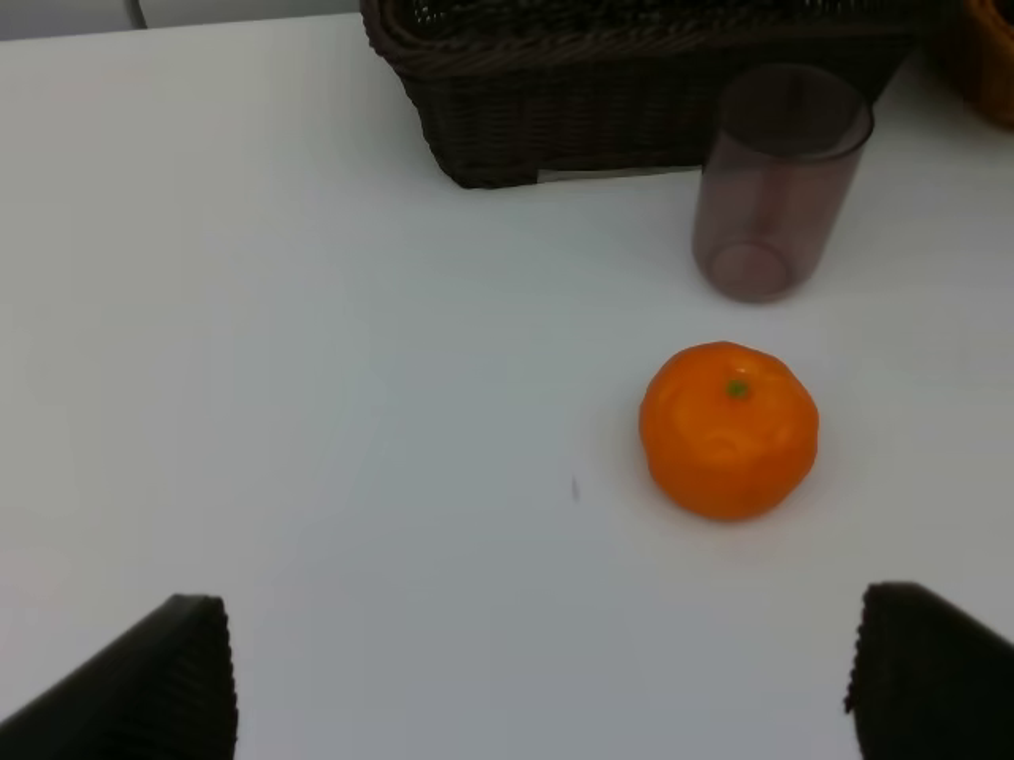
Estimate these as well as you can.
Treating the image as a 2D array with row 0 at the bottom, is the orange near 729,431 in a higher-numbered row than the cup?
no
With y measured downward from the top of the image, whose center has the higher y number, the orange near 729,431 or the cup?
the orange
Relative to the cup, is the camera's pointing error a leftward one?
yes
